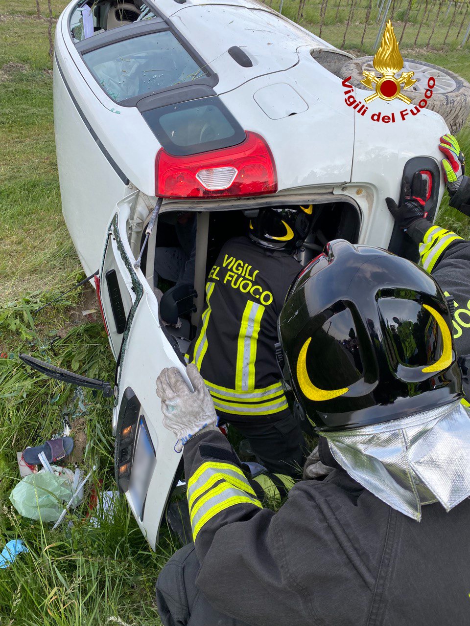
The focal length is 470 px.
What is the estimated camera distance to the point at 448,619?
3.10 feet

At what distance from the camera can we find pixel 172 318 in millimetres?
2385

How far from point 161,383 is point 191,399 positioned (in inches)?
4.3

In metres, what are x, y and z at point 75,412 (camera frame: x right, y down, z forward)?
(-0.90, 0.56, 2.68)

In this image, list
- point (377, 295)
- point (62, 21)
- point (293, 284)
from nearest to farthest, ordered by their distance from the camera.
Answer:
point (377, 295)
point (293, 284)
point (62, 21)

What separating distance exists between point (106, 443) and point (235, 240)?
4.08 feet

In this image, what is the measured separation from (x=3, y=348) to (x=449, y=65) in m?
10.5

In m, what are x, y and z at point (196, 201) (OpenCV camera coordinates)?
(-0.17, -0.48, 2.05)

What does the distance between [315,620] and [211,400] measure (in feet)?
2.29

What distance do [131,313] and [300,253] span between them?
979mm

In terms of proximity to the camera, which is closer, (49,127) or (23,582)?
(23,582)

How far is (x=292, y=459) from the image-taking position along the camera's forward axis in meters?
2.35

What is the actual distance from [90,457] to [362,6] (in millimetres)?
15626

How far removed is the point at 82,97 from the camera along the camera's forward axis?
99.5 inches

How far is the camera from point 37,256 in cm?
367

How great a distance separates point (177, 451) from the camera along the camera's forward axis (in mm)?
1470

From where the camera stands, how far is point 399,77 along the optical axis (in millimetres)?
2832

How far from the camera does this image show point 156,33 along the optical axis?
288cm

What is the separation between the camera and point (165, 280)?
3.38m

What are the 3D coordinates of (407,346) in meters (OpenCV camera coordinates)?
(0.42, 0.08, 1.16)

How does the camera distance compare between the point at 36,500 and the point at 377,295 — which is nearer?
the point at 377,295

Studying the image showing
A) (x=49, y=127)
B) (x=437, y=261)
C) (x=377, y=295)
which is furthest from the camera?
(x=49, y=127)
